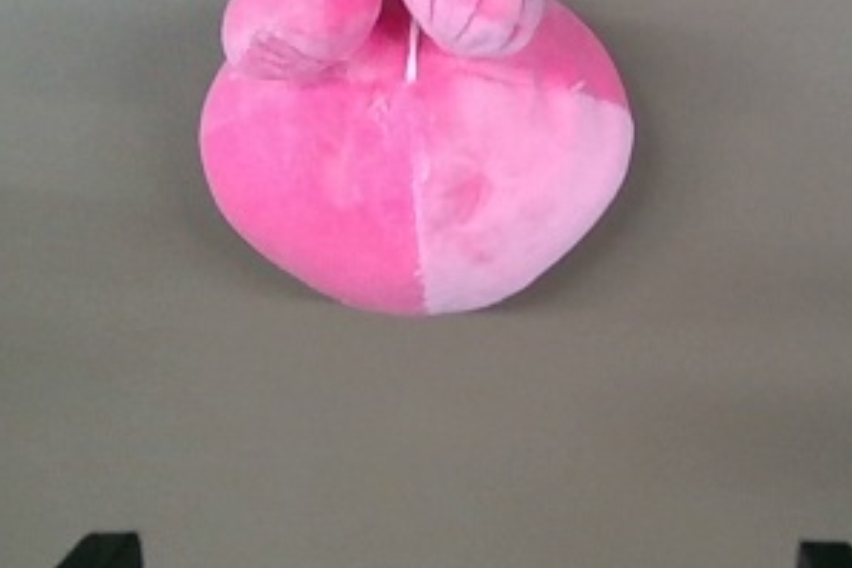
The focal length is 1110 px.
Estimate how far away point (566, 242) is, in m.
0.499
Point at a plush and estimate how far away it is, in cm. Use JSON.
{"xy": [417, 119], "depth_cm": 42.6}
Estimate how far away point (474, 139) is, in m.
0.435
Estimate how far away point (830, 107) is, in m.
0.568
